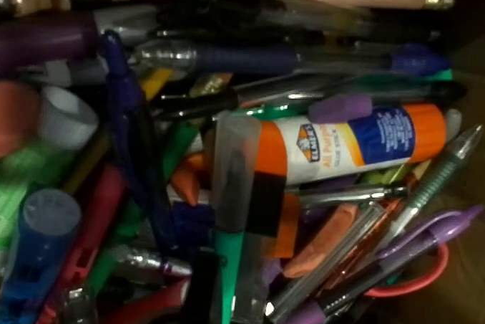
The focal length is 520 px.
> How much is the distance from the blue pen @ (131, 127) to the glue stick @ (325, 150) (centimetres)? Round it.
Looks like 8 centimetres.
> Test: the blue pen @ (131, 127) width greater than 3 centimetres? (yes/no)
no
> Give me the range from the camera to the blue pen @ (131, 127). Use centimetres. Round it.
Depth: 16 centimetres.
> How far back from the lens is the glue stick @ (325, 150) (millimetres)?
Maybe 203 millimetres.
